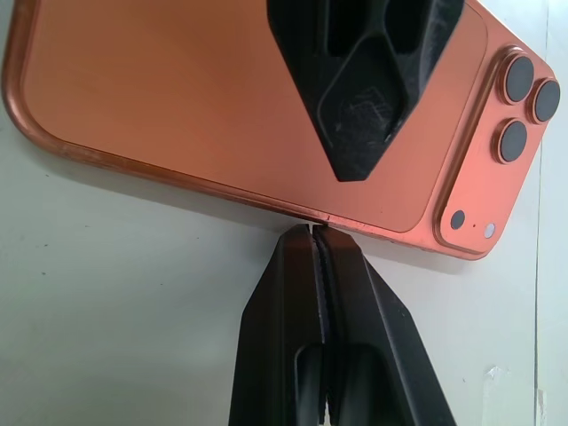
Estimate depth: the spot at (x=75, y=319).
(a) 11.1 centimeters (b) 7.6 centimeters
b
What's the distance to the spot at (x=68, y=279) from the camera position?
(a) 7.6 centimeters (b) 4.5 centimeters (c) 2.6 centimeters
a
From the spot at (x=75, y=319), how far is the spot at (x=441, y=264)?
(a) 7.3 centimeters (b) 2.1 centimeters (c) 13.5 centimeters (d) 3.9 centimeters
c
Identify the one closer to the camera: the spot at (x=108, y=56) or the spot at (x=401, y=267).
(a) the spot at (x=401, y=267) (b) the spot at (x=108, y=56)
b
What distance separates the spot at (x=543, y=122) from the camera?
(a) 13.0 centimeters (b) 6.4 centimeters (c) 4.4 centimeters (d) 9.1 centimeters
a
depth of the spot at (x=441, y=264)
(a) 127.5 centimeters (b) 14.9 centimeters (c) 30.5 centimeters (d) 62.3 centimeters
b
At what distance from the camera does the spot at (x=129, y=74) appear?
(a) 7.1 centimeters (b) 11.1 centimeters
a
